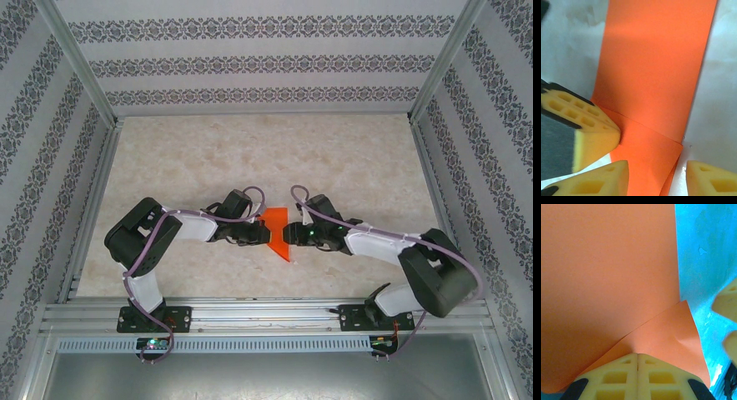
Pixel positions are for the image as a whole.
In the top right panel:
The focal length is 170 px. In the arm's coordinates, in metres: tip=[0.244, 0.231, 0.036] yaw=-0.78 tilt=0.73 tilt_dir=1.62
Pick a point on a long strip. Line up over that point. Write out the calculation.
Long strip: pixel (656, 60)
Going straight down, the gripper lands at: (678, 157)
Offset right in the image ≈ -0.016 m
Offset up in the image ≈ 0.069 m
Image right, in the arm's axes = (cos(yaw), sin(yaw)) = (cos(-0.78), sin(-0.78)) = (0.711, -0.703)
Image up, in the arm's axes = (-sin(yaw), cos(yaw)) = (0.703, 0.711)
Move = offset right × image right + offset up × image up = -0.016 × (0.711, -0.703) + 0.069 × (0.703, 0.711) = (0.037, 0.060) m
Goal = tip + move = (0.244, 0.231) + (0.037, 0.060) = (0.281, 0.291) m
Distance to move = √(0.037² + 0.060²) = 0.070 m
Lined up to begin with (within 0.02 m)? 0.070 ≥ 0.02, so no
